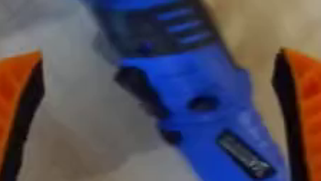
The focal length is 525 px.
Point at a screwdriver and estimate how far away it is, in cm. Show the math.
Location: (176, 70)
Edges: (144, 107), (229, 52)
Span in pixels = √((229 − 144)² + (107 − 52)²) = 101 px
Physical span ≈ 4.6 cm
Distance from the camera = focal length × physical span ÷ span in pixels = 525 × 4.6 ÷ 101 = 23.9 cm
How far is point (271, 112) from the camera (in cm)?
33.0
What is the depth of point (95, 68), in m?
0.258
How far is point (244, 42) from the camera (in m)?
0.300
